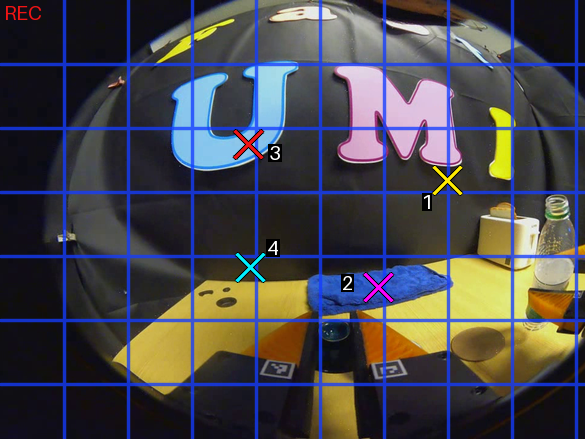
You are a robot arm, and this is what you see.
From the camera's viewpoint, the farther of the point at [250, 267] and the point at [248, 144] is the point at [250, 267].
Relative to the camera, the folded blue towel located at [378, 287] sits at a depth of 40.0 cm.
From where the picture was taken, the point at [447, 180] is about 38.5 cm away.
